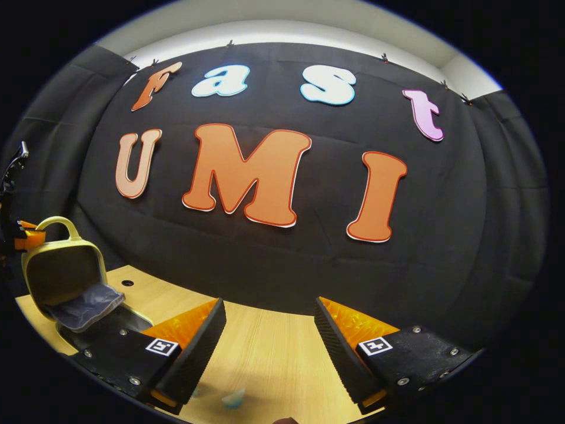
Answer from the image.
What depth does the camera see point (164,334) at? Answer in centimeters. About 7.2 cm.
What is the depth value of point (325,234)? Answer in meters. About 0.510 m.
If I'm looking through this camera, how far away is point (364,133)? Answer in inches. About 18.5 in.
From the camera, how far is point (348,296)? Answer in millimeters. About 548 mm.
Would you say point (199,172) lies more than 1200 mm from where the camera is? No.
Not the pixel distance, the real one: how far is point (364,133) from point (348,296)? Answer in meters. About 0.576 m.
